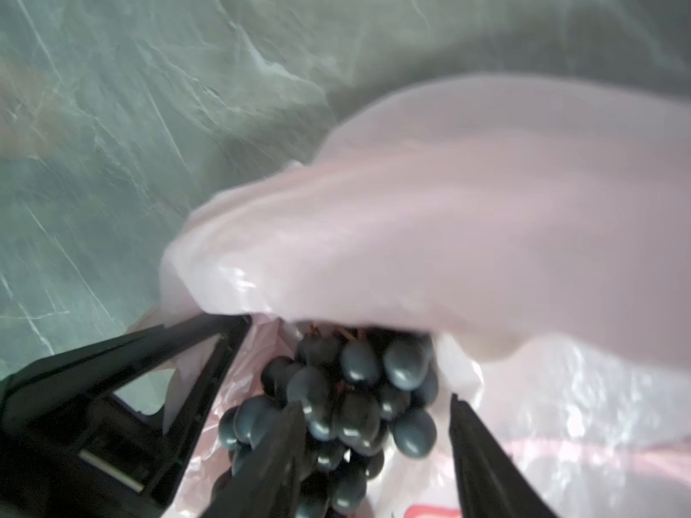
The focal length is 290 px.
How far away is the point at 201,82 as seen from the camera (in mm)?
172

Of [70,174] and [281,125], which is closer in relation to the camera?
[281,125]

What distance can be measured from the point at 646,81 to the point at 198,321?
201 mm

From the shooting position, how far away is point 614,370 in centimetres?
11.0

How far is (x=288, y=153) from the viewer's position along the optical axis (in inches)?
6.16

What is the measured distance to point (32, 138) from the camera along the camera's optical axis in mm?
249

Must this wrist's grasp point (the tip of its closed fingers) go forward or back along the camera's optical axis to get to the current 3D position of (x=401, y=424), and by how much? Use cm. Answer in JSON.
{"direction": "forward", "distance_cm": 2.5}

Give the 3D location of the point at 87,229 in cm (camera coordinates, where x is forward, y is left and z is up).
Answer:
(24.2, 19.3, 2.2)

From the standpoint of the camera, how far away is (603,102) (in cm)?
9.7

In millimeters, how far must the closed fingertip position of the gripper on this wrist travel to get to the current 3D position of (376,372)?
27

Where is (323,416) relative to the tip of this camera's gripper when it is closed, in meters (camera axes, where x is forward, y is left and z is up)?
(0.024, 0.017, -0.011)

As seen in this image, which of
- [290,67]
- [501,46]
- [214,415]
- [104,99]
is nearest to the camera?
[501,46]

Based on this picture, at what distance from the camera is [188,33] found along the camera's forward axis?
169mm

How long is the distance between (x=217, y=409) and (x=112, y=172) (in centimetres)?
16.8

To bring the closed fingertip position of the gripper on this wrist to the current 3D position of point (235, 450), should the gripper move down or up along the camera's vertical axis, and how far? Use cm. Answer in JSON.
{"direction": "down", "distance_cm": 4.3}

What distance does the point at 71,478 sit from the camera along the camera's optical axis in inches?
4.10

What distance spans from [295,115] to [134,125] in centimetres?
12.1

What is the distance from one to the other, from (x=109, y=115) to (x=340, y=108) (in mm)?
170

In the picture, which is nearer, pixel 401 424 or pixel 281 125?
pixel 401 424

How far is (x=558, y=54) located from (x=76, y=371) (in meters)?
0.21

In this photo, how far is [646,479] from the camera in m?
0.11

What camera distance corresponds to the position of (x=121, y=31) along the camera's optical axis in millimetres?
190

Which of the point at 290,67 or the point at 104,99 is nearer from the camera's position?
the point at 290,67

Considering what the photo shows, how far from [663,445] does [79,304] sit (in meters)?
0.38

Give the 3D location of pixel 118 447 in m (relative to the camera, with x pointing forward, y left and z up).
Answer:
(0.119, 0.083, -0.065)

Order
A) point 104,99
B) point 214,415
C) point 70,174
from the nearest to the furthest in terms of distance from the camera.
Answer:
point 214,415 → point 104,99 → point 70,174

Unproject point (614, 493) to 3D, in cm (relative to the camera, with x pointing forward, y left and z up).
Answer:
(11.9, -11.9, -9.7)
